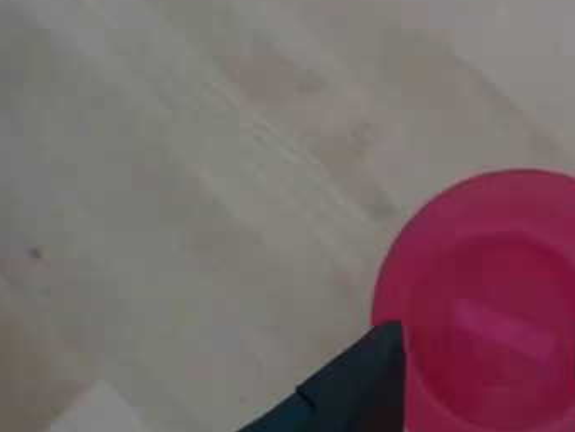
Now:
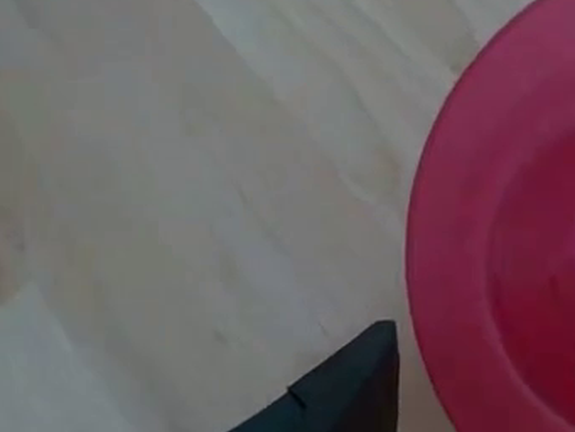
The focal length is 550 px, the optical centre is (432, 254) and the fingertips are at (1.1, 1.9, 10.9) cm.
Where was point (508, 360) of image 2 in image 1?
[424, 386]
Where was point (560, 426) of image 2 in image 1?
[464, 424]
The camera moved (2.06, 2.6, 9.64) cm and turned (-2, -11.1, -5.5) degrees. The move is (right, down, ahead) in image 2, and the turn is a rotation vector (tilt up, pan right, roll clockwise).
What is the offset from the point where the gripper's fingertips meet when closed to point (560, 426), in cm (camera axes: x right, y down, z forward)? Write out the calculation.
Match in image 1: (464, 424)
Lens distortion: small, but there's too little parallax to triangulate reliably
Depth by eye: about 12.9 cm
Right of the camera = (x - centre x) * depth / focal length = (560 - 432) * 12.9 / 550 = 3.0 cm
Down from the camera = (y - centre y) * depth / focal length = (426 - 254) * 12.9 / 550 = 4.0 cm
Offset = (right, down, depth) - fingertips = (3.0, 4.0, 12.9) - (1.1, 1.9, 10.9) = (1.9, 2.1, 2.0) cm
Is that point where the fingertips would close? no
